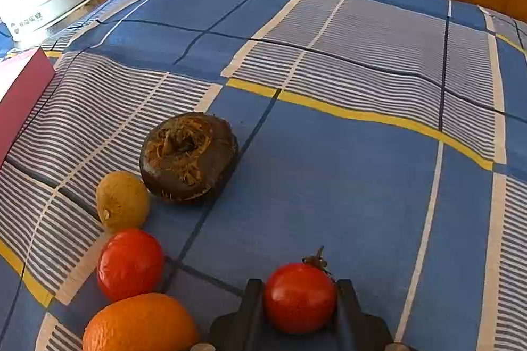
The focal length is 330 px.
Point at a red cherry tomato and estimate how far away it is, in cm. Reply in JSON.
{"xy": [299, 298], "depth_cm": 10.5}
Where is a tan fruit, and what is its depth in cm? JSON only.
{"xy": [122, 200], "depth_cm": 12.4}
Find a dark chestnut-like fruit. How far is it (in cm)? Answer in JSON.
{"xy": [188, 163], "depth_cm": 13.2}
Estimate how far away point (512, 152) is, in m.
0.162
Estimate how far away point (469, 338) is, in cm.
11.3
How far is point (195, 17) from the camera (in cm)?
22.9
